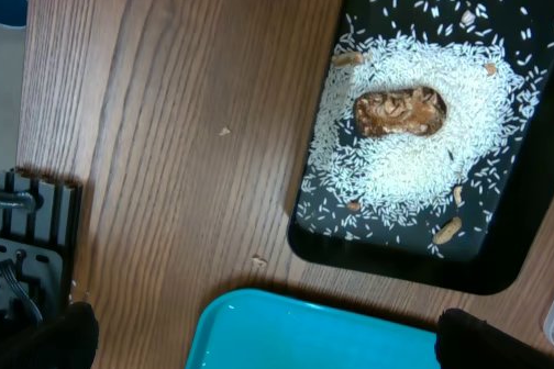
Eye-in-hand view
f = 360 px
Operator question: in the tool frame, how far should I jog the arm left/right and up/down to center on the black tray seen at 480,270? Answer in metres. Right: 0.184 m; down: 0.120 m
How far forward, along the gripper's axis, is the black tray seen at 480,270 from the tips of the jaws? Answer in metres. Around 0.177 m
